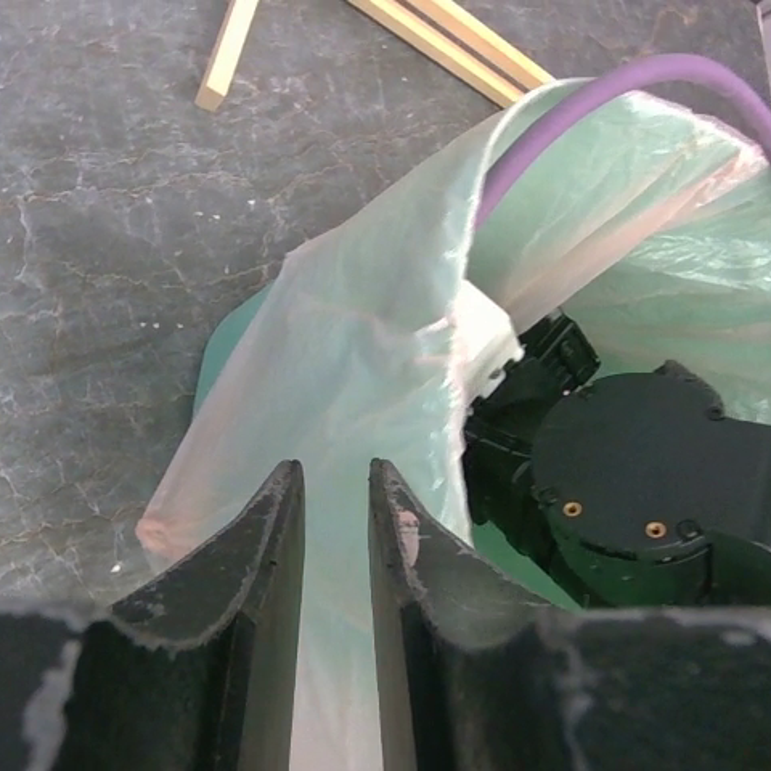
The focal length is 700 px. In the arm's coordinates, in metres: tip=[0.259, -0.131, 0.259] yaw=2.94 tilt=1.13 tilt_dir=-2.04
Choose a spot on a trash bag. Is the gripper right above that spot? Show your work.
Trash bag: at (641, 233)
Going straight down, the gripper lands at: (103, 499)
Gap right in the picture ≈ 0.137 m
Gap up in the picture ≈ 0.089 m
Picture right, in the arm's axes = (cos(yaw), sin(yaw)) = (cos(2.94), sin(2.94)) = (-0.980, 0.200)
Picture up, in the arm's axes = (-sin(yaw), cos(yaw)) = (-0.200, -0.980)
Move = gap right × picture right + gap up × picture up = 0.137 × (-0.980, 0.200) + 0.089 × (-0.200, -0.980) = (-0.152, -0.060) m
Target = tip + move = (0.259, -0.131) + (-0.152, -0.060) = (0.107, -0.191) m
Distance to move = √((-0.152)² + (-0.060)²) = 0.163 m
Lined up (within 0.02 m)? 0.163 ≥ 0.02, so no
